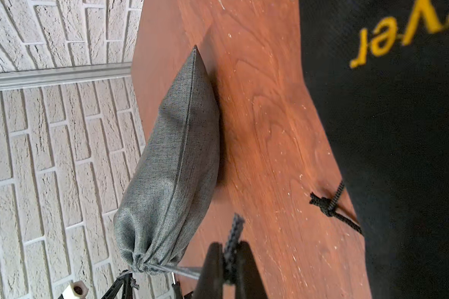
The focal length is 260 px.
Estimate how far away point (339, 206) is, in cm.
16.5
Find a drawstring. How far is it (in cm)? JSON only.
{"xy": [328, 204], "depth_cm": 16.9}
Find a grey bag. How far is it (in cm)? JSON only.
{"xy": [165, 200], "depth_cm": 24.4}
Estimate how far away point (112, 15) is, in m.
0.608
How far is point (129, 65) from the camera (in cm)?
84.4
